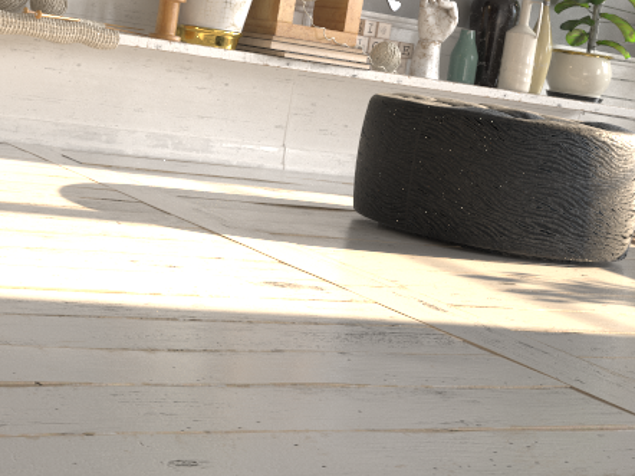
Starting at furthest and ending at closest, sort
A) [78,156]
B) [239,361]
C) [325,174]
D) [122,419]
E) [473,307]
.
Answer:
1. [325,174]
2. [78,156]
3. [473,307]
4. [239,361]
5. [122,419]

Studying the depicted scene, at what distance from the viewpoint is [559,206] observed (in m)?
3.14

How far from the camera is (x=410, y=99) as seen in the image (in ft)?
10.7

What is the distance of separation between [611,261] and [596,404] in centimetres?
149

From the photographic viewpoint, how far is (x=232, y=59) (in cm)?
396

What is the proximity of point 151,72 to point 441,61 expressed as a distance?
121cm

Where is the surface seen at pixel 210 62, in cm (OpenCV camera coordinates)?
(-36, -59, 426)

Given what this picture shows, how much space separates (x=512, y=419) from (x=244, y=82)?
9.21 ft

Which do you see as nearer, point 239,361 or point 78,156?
point 239,361

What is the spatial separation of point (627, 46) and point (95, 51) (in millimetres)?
2370

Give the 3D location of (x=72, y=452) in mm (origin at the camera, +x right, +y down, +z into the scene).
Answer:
(-240, 208, 1259)

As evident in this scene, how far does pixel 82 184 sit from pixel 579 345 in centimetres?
143

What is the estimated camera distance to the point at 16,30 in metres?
3.53

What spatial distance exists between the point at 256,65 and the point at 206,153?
0.35 metres

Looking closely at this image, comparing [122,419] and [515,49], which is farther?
[515,49]

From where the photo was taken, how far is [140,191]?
324 centimetres

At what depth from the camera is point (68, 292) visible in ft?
6.41

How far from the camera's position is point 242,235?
9.20 ft

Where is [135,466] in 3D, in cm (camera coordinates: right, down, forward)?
(-18, 22, 125)

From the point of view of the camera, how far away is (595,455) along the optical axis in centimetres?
161

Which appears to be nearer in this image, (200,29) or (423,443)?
(423,443)

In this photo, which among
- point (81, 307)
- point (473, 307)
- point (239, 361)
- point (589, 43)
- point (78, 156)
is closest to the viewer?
point (239, 361)

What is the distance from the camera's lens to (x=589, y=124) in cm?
332
